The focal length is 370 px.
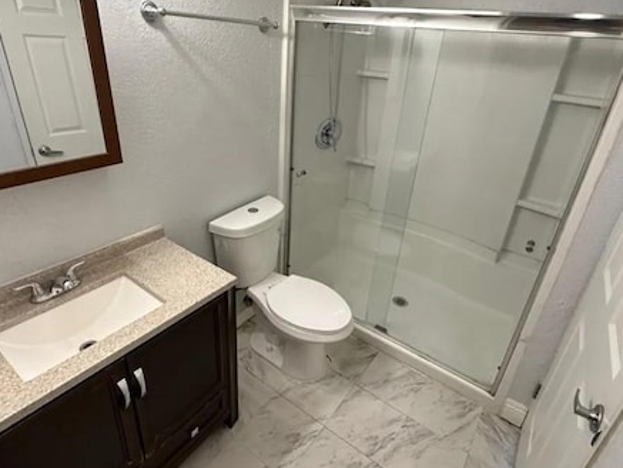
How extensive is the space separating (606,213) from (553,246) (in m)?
0.21

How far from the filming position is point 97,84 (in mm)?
1142

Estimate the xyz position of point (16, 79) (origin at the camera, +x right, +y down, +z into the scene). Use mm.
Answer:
(-815, -431, 994)

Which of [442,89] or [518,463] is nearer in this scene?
[518,463]

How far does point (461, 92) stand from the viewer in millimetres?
2121

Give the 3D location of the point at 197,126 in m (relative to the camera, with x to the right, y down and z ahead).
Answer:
(-0.48, -0.46, 1.52)

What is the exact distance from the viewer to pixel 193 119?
149 centimetres

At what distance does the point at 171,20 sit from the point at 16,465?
1.39 m

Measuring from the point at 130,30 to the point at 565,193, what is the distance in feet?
7.00

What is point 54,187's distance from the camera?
1.17 metres

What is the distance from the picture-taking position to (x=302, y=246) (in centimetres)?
244

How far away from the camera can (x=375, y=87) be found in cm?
236

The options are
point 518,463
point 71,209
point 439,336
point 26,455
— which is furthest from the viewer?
point 439,336

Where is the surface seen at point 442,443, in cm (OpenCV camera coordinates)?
(58, 91, 168)

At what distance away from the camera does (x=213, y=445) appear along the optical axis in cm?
162

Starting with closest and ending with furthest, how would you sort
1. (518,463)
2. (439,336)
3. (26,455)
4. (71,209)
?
(26,455) < (71,209) < (518,463) < (439,336)

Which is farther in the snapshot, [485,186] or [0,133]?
[485,186]

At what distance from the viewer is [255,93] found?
5.61 ft

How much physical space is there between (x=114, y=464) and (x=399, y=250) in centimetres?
184

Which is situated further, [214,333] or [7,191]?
[214,333]

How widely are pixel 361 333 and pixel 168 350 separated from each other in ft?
4.15

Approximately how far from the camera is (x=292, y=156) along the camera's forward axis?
6.77 ft

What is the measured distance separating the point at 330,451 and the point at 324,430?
10 cm
